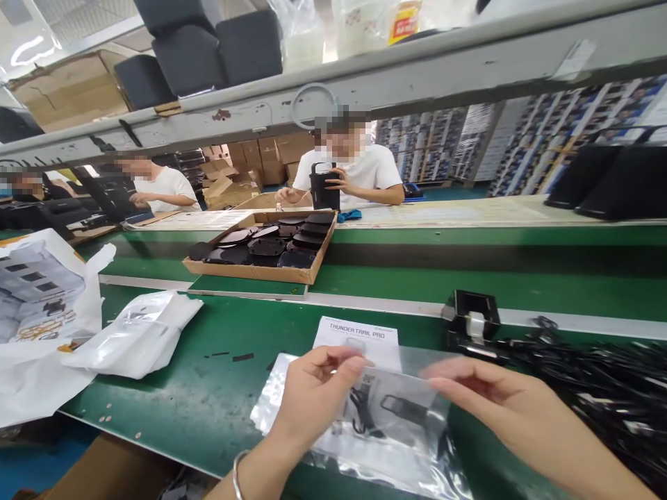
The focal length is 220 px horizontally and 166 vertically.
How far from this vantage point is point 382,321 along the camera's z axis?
1.368 ft

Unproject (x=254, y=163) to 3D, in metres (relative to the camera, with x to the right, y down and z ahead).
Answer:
(-1.747, -2.561, 4.581)

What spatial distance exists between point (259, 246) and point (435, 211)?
70.6 centimetres

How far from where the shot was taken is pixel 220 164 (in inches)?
159.40

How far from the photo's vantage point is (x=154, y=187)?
1271 mm

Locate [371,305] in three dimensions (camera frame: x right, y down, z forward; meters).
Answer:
(0.069, 0.143, 0.455)

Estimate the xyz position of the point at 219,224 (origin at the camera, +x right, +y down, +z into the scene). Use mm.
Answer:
(-520, -155, 910)

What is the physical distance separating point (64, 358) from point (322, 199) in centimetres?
88.4

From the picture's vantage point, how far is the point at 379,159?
3.329ft

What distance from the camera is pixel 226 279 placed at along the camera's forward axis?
0.507m

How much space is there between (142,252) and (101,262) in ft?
2.671

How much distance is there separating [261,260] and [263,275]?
0.234 ft

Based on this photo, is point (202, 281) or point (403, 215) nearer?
point (202, 281)

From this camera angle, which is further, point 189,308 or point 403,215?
point 403,215

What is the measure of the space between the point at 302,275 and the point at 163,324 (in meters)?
0.290

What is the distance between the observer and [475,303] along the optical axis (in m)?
0.378

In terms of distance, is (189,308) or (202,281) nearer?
(189,308)

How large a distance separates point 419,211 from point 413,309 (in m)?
0.622

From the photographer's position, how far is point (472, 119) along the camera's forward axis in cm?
337.9

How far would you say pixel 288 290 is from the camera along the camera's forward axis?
46.8cm

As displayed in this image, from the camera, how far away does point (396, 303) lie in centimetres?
46.2
